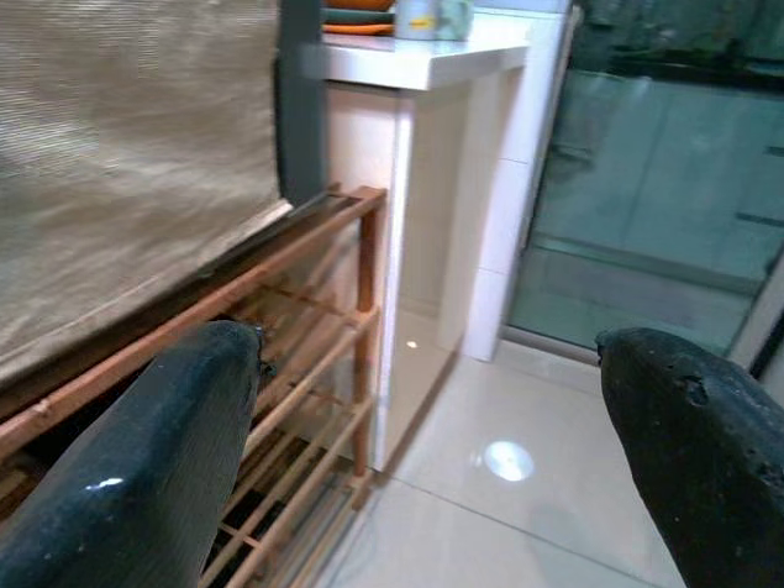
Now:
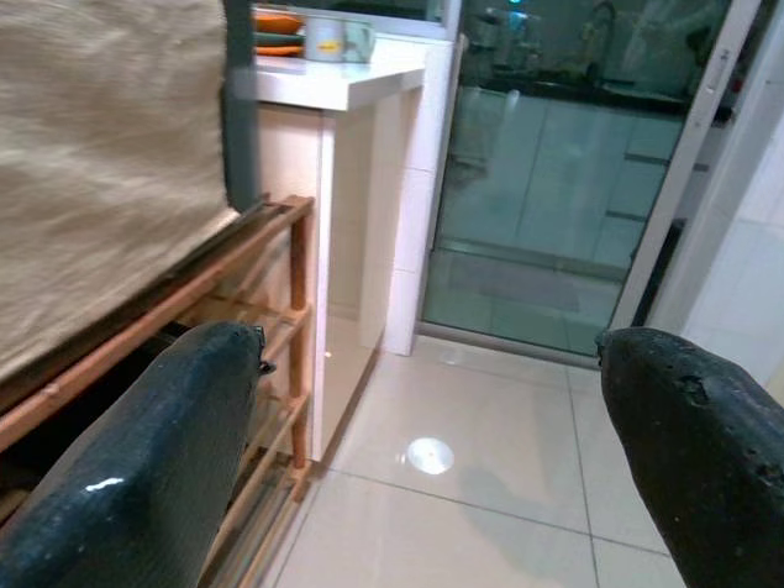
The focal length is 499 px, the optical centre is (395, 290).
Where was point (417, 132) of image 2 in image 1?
[515, 118]
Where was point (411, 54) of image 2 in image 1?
[514, 30]
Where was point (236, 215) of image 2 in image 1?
[289, 208]
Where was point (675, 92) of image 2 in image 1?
out of view
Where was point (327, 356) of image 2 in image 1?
[398, 358]
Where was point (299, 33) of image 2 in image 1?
[391, 10]
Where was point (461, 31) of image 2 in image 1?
[574, 3]
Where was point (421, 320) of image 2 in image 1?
[507, 324]
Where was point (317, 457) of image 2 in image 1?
[379, 466]
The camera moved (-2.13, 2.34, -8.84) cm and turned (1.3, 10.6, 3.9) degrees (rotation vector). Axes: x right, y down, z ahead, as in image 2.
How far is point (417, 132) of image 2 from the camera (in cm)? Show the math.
Match in image 1: (515, 118)
Lens distortion: small
With the camera's turn undone = (515, 118) rotated by (-1.3, -10.6, -3.9) degrees = (409, 130)
Disparity in x = 409 - 417 = -8 px, too small to triangulate
Depth: about 114.1 cm
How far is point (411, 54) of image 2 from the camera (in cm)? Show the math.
Match in image 1: (514, 30)
Lens distortion: small
With the camera's turn undone = (514, 30) rotated by (-1.3, -10.6, -3.9) degrees = (402, 46)
Disparity in x = 402 - 411 = -9 px, too small to triangulate
Depth: about 108.4 cm
